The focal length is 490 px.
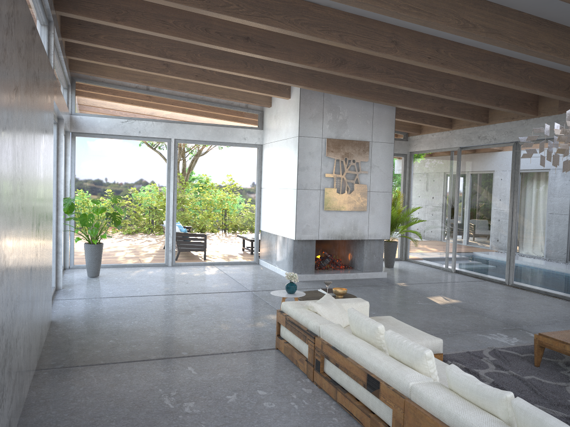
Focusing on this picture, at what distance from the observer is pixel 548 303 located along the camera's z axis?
7.94m

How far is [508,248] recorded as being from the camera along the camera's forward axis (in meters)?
9.48

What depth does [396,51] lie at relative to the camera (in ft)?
20.5

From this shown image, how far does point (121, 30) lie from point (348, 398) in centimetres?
614

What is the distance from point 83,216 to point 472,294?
6.75 meters

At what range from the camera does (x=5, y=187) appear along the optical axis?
2.86 metres

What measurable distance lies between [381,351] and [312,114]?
20.3 ft

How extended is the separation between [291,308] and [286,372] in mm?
640

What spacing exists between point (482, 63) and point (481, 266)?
15.8ft

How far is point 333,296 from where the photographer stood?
19.4ft

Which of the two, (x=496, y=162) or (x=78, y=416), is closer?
(x=78, y=416)

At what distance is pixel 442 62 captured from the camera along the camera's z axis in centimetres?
652

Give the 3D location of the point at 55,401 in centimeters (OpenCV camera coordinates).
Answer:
(-178, 146, 383)

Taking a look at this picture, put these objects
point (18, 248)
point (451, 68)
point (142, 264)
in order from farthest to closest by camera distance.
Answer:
1. point (142, 264)
2. point (451, 68)
3. point (18, 248)

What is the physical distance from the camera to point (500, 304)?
774 centimetres

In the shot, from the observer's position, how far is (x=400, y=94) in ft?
29.7

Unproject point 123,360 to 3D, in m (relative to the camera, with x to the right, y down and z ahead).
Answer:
(-1.56, 1.42, 4.76)

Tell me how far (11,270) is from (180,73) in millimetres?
6250

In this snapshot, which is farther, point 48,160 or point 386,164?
point 386,164

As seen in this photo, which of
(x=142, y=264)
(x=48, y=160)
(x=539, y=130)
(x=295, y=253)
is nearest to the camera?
(x=539, y=130)

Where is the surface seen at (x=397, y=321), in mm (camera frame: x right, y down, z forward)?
(1223, 1174, 5380)

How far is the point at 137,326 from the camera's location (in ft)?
19.4

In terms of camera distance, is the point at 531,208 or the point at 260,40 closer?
the point at 260,40
